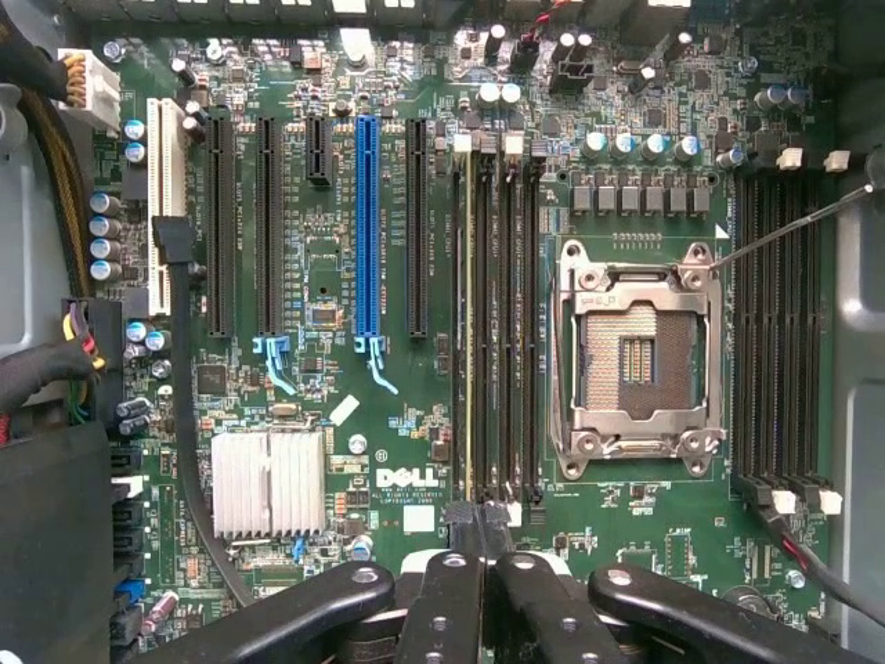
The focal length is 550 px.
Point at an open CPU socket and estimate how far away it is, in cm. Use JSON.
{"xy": [636, 352], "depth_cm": 23.6}
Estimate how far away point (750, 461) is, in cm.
23.8
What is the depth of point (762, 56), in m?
0.239
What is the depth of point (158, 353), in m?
0.230
